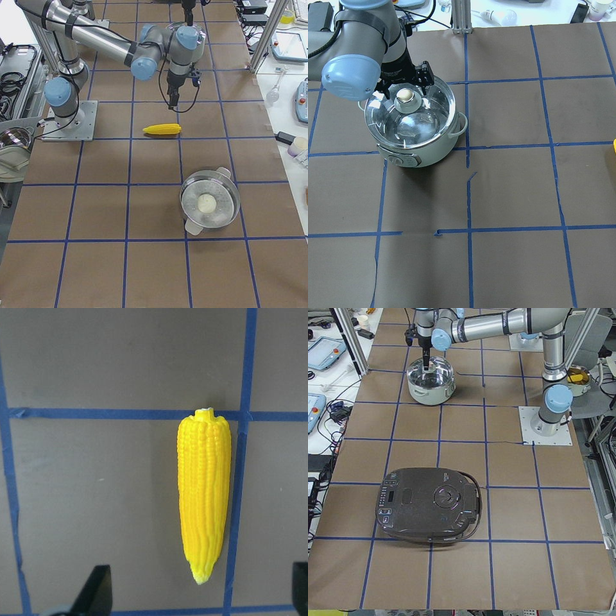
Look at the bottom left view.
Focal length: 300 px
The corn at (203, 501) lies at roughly 27 centimetres from the camera.
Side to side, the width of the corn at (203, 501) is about 5 centimetres.
